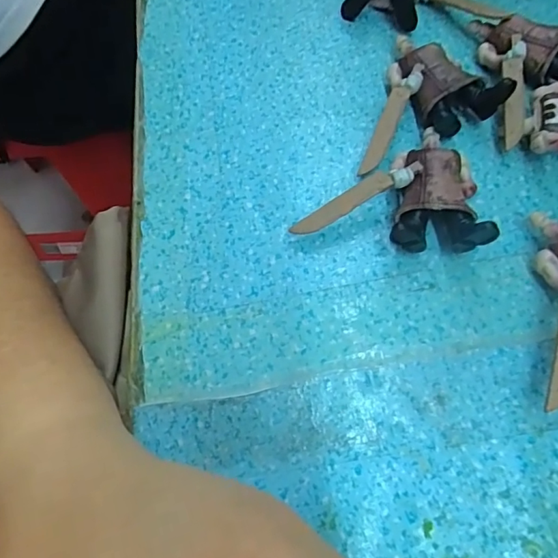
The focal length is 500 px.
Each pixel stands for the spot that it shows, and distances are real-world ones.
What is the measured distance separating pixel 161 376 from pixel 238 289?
0.04m

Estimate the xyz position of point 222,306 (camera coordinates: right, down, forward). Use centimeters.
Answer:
(-2.3, 1.1, 20.1)

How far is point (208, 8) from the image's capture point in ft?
0.89

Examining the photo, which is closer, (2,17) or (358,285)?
(358,285)

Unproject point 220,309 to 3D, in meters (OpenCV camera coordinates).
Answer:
(-0.024, 0.012, 0.200)

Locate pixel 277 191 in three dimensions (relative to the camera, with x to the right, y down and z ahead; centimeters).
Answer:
(-0.1, -3.9, 22.2)

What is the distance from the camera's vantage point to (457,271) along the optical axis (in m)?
0.20

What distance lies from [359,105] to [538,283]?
115 mm

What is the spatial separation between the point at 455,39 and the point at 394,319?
15.9cm

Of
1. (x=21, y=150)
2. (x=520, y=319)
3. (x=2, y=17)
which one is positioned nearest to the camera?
(x=520, y=319)

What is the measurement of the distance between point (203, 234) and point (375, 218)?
0.246ft

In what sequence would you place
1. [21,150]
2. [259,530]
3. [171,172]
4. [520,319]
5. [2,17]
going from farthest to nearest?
[21,150] → [2,17] → [171,172] → [520,319] → [259,530]

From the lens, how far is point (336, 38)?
0.26 m

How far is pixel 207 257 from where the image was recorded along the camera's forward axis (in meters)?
0.21

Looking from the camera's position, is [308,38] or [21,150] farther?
[21,150]

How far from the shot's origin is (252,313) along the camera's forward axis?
0.20m

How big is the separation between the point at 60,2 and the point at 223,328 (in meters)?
0.48

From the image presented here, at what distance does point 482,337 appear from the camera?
7.50 inches

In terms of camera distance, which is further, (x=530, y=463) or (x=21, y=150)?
(x=21, y=150)

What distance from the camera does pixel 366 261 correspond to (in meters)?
0.21

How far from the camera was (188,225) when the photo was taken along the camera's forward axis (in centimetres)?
21.6

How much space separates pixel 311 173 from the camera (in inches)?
8.90
